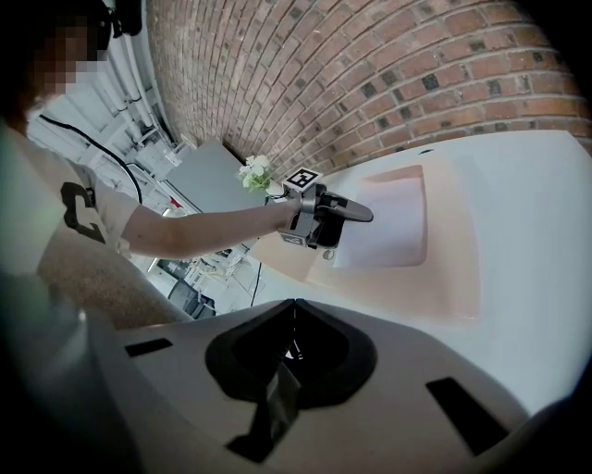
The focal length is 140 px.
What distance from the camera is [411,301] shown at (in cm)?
11.3

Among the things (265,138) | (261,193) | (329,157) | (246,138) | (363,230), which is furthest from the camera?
(261,193)

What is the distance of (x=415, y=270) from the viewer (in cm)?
12.5

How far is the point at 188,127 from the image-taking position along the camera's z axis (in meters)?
1.096

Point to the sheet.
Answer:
[397, 221]

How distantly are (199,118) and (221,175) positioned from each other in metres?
0.644

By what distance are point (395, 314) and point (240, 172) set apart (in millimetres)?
607

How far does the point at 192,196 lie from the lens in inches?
33.72

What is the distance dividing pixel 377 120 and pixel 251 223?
520 millimetres

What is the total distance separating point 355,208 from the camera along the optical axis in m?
0.252

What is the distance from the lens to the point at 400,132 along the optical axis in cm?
33.7

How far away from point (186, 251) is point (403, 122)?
68.1cm

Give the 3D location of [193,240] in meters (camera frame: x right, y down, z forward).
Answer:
(-0.196, 0.012, 0.233)

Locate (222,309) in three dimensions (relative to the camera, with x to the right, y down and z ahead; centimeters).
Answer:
(-139.8, 143.9, 227.8)

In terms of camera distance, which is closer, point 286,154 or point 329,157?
point 329,157

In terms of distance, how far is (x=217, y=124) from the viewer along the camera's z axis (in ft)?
2.758

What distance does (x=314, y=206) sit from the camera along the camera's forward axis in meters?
0.253

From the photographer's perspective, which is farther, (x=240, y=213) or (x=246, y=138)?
(x=246, y=138)
